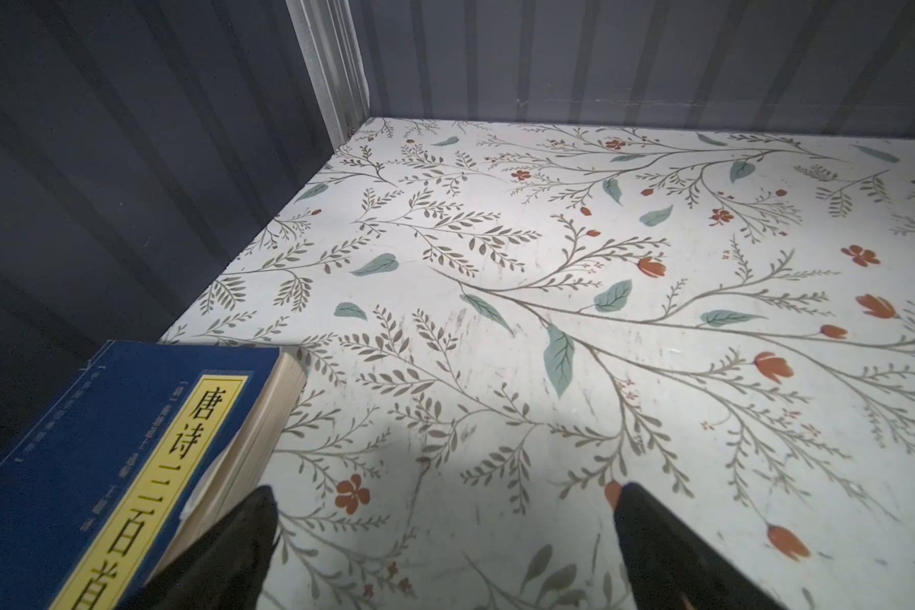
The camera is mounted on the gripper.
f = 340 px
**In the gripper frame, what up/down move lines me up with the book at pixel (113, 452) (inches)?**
Shift 1.4 in down.

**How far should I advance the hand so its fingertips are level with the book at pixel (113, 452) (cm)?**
Something like 5.1 cm.

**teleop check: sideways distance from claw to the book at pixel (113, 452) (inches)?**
Probably 5.8 in left.

